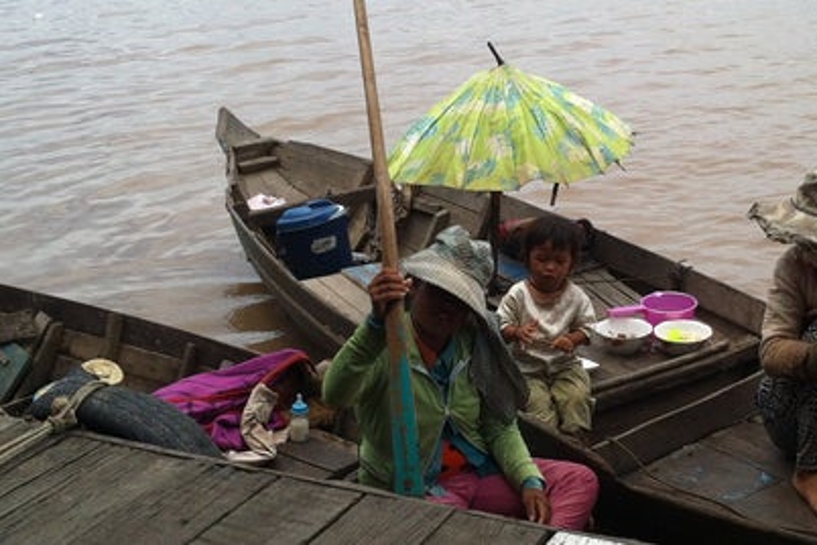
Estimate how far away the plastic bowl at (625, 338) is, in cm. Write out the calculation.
Edge pixels: (591, 329), (653, 329)
Physical size: about 27.7 cm
Size in pixels = 653 - 591 = 62 px
Focal length: about 1100 px
Depth = focal length * physical size / size in pixels = 1100 * 27.7 / 62 = 491.5 cm
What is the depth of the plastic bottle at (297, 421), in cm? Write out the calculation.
Edge pixels: (299, 395), (299, 442)
Physical size: about 18.2 cm
Size in pixels = 442 - 395 = 47 px
Depth = focal length * physical size / size in pixels = 1100 * 18.2 / 47 = 426.0 cm
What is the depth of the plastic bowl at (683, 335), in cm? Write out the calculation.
Edge pixels: (655, 341), (714, 332)
Physical size: about 25.7 cm
Size in pixels = sqrt((714 - 655)^2 + (341 - 332)^2) = 60 px
Depth = focal length * physical size / size in pixels = 1100 * 25.7 / 60 = 471.2 cm
